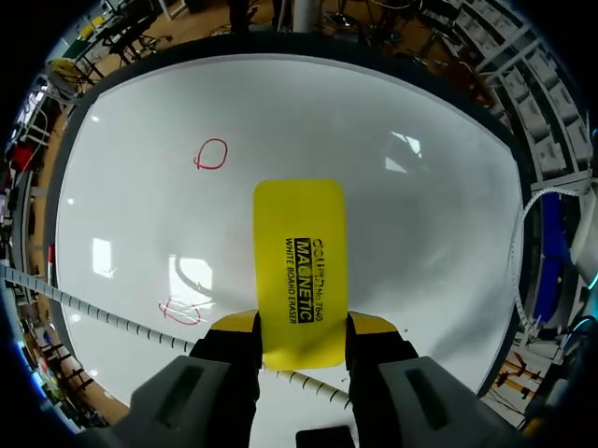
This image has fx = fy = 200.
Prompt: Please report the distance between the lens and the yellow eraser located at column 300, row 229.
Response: ~9.5 cm

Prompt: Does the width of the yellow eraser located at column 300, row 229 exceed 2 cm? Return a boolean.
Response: true

